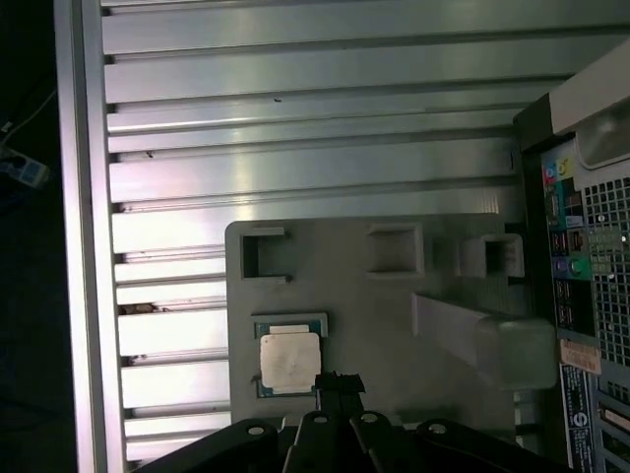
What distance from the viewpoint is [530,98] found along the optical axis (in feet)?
1.03

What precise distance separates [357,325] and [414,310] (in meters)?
0.04

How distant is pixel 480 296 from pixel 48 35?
1.39m

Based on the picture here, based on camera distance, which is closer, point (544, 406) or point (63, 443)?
point (544, 406)

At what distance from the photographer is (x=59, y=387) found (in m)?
1.10

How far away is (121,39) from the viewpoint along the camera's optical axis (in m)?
0.31

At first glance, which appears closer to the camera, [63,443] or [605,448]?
[605,448]

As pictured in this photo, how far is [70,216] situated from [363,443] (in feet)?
0.96

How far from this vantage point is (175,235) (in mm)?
303

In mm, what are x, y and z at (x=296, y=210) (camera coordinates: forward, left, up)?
(306, 14, 24)

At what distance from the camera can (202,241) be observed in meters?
0.30

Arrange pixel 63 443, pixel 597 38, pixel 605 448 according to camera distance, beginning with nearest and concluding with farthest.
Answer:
pixel 605 448
pixel 597 38
pixel 63 443

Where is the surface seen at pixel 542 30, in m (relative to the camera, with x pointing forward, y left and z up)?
(0.316, -0.187, 0.173)

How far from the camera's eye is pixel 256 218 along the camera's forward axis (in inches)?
11.99

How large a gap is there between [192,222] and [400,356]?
191mm

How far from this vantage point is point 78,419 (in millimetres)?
294

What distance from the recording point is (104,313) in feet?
0.98
